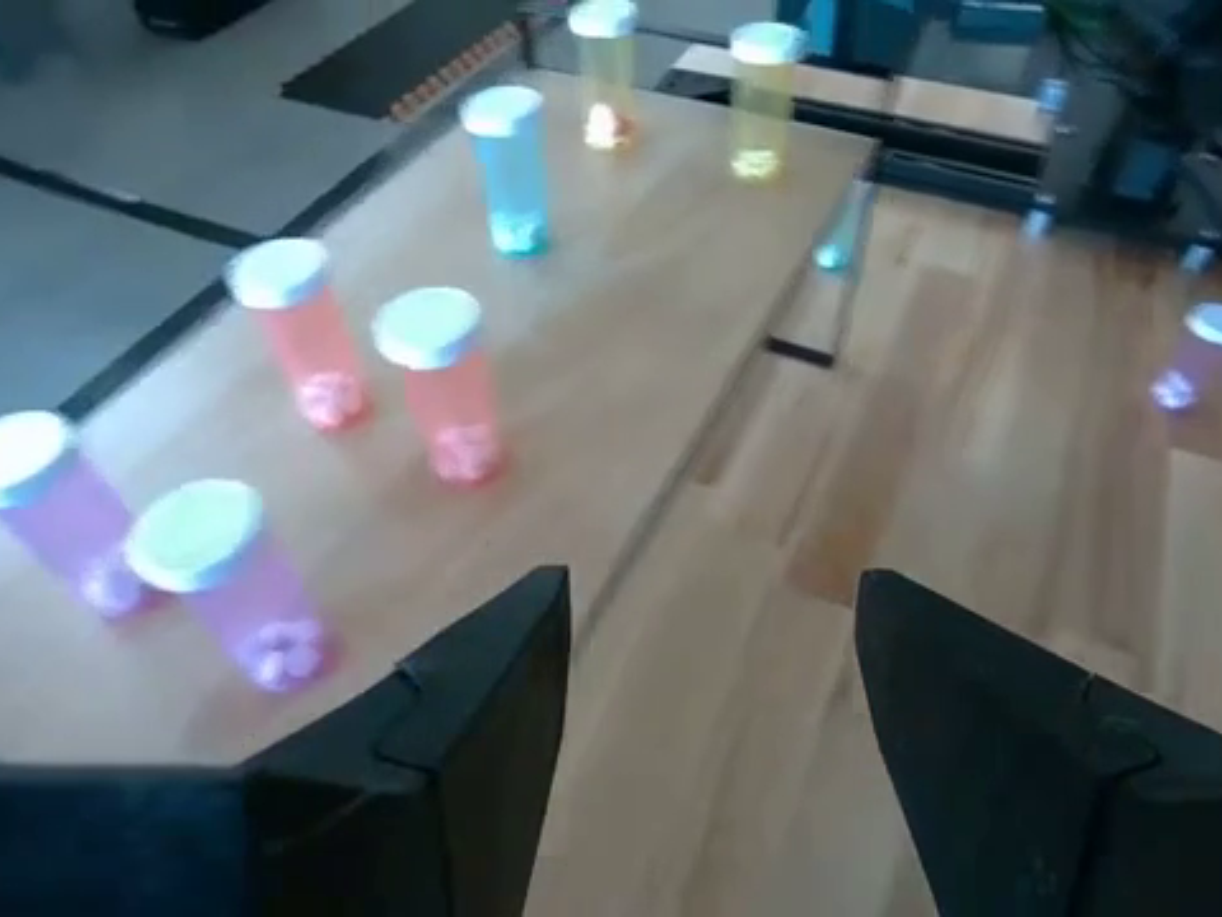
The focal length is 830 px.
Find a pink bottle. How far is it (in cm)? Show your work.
Position in the image: (426, 327)
Edges: (405, 394), (490, 379)
Span in pixels = √((490 - 405)² + (394 - 379)²) = 86 px
Physical span ≈ 2.4 cm
Distance = focal length × physical span / span in pixels = 830 × 2.4 / 86 = 23.2 cm
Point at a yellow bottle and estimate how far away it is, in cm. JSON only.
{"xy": [765, 42], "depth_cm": 33.3}
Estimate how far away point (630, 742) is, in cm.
35.7
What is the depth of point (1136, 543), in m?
0.418
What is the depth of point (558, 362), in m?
0.300
